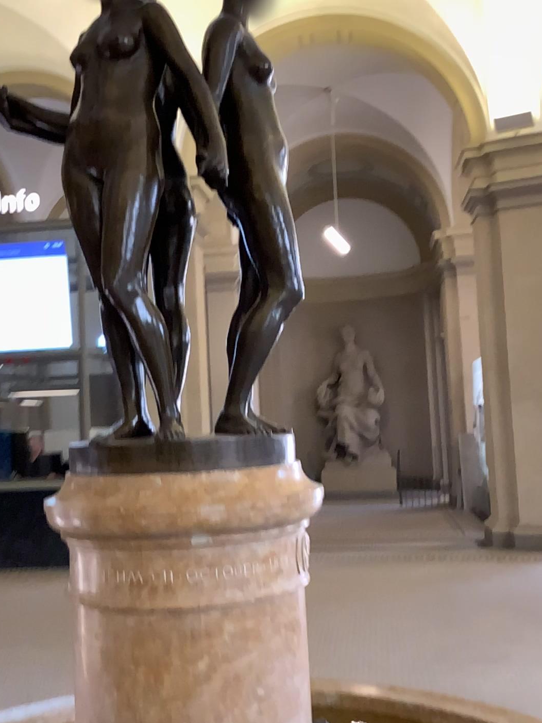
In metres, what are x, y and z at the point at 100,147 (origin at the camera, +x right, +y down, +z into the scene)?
(-0.31, -0.38, 1.47)

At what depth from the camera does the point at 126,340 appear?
4.82 ft

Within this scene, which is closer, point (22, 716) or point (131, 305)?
point (131, 305)

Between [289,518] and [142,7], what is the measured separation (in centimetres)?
97

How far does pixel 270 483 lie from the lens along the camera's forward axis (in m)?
1.43

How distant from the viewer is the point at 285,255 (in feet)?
5.05

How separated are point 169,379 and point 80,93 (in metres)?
0.54

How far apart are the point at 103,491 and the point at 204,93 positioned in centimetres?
73

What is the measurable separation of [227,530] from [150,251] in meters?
0.64

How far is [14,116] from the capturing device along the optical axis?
5.37ft

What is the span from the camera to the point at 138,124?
1.46 m

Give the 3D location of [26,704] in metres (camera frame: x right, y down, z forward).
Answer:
(-0.70, 0.98, 2.33)

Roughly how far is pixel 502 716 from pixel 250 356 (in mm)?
1220

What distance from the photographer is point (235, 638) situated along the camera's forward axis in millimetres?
1404

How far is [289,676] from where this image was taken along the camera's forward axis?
1474 mm

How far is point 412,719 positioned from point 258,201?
1489 mm

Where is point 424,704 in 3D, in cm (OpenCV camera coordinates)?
(41, 92, 221)

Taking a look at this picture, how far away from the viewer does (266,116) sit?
5.27 ft

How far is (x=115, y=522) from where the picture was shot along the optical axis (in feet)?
4.52
